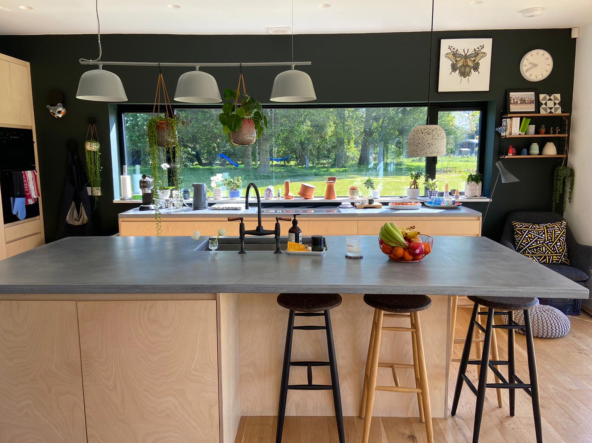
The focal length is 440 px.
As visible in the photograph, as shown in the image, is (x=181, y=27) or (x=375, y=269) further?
(x=181, y=27)

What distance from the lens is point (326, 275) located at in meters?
2.04

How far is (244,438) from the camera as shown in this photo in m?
2.37

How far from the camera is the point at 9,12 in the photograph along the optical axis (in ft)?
12.5

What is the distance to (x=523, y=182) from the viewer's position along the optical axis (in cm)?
474

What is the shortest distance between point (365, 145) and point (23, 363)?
3.98 meters

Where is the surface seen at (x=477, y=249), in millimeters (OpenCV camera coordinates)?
(1082, 167, 2623)

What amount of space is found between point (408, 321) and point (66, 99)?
4185mm

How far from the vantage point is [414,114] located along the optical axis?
195 inches

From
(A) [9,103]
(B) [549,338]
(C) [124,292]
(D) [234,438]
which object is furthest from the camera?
(A) [9,103]

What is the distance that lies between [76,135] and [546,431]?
4893mm

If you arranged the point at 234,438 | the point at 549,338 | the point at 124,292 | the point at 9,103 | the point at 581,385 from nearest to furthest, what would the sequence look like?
the point at 124,292
the point at 234,438
the point at 581,385
the point at 549,338
the point at 9,103

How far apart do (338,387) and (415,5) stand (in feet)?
10.4

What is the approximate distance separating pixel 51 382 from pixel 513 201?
454 cm

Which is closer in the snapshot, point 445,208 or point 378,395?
point 378,395

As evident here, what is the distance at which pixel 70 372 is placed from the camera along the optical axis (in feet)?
6.70

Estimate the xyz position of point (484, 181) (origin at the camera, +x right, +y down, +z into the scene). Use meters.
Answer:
(2.09, -0.44, 4.88)

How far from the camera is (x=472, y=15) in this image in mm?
4043

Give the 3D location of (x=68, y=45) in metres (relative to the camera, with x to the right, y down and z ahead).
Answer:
(-2.38, -1.85, 4.61)

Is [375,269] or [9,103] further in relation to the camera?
[9,103]

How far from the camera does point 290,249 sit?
99.0 inches

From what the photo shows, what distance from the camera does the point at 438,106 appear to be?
486 cm

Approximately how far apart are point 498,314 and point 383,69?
9.00ft
